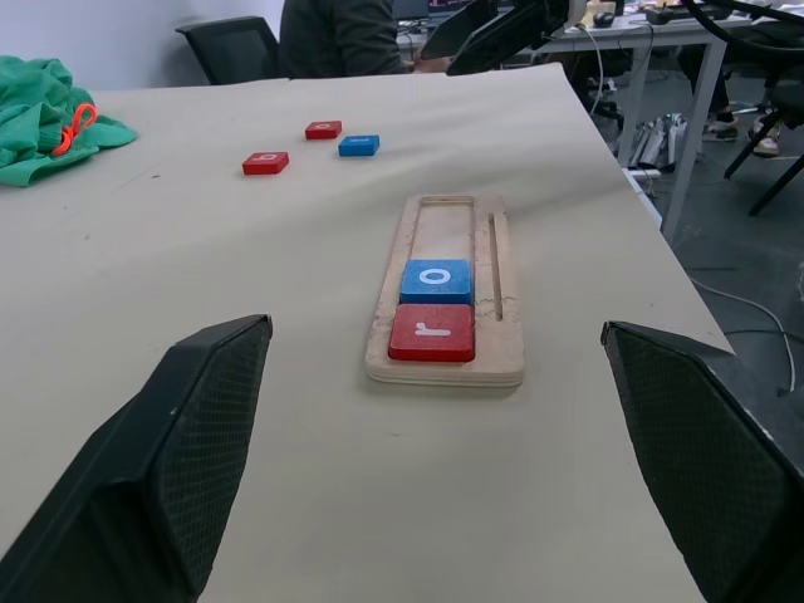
Prompt: In the image, should the red block seen at column 431, row 332 move up or down to reach the wooden tray seen at column 445, row 226?
Response: up

Prompt: How must the blue block seen at column 431, row 282 translate in the camera frame (left/right, up/down, forward/back) to arrive where the dark shirt seen at column 331, row 38 is?
Response: left: 0.162 metres, up: 0.533 metres, forward: 0.775 metres

Prompt: Is the dark shirt seen at column 331, row 38 closer to the camera than the wooden tray seen at column 445, row 226? Answer closer if so, farther if not.
Response: farther

Prompt: With the gripper camera view in mind, would the red block seen at column 431, row 332 be wider than 0.02 metres? Write 1 for yes and 0 for no.
Response: 1

Prompt: Versus the red block seen at column 431, row 332, is the wooden tray seen at column 445, row 226 closer or farther in camera depth?
Response: farther

